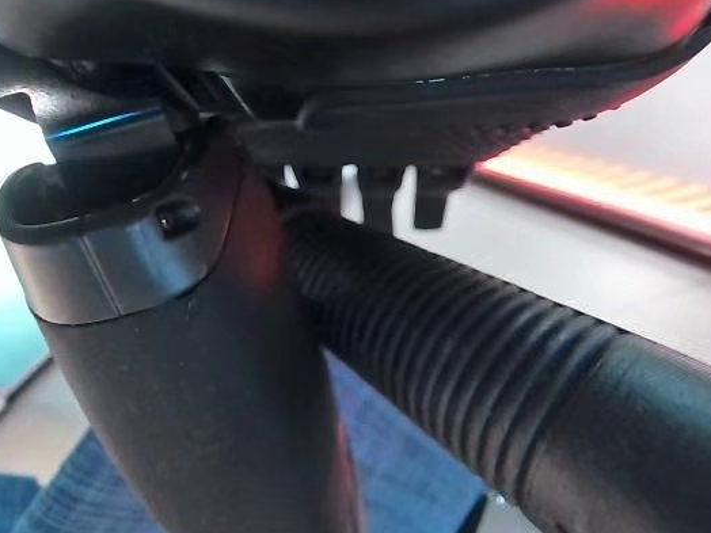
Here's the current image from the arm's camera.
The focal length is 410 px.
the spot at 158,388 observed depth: 2.4 in
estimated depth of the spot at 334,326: 3.3 in
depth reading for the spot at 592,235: 33.6 in
